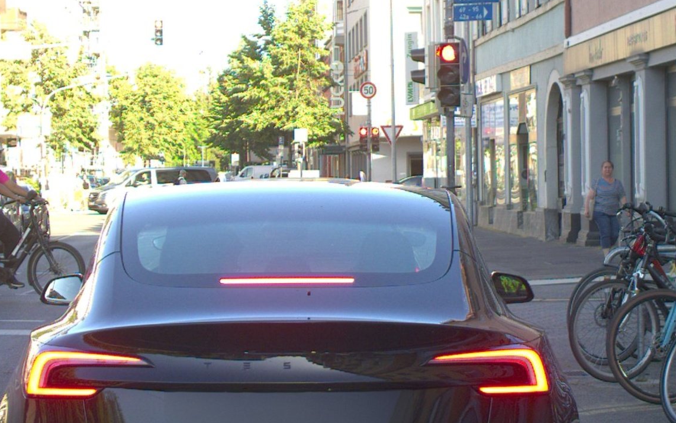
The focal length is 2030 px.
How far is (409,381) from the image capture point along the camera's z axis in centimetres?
582

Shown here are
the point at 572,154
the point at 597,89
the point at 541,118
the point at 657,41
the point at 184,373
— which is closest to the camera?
the point at 184,373

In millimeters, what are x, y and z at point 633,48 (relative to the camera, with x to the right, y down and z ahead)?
(5006, -2737, 34520)

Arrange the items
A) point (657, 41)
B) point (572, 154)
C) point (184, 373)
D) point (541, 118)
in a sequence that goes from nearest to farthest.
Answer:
point (184, 373) < point (657, 41) < point (572, 154) < point (541, 118)

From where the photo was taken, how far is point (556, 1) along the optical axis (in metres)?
43.4

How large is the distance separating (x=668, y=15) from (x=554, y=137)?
1238 centimetres

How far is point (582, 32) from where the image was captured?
40587mm

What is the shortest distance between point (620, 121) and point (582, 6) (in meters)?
4.02

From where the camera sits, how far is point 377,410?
18.8 feet

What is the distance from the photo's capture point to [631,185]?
31140 millimetres

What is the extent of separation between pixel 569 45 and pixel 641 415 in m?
30.2

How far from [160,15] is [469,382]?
5934 centimetres

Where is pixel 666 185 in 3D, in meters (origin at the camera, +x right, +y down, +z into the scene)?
(5.24, -0.41, 32.48)

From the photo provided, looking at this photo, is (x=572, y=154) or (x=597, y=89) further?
(x=572, y=154)

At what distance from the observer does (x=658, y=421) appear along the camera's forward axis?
1190 cm

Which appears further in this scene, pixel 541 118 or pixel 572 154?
pixel 541 118

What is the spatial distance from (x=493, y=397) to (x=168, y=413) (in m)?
0.93

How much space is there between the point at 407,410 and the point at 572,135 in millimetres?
37733

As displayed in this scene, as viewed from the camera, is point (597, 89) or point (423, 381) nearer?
point (423, 381)

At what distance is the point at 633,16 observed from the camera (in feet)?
115

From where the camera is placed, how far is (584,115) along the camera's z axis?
3931cm

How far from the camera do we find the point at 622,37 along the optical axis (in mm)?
35606

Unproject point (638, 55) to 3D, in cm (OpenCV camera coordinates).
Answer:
(507, -261, 3434)
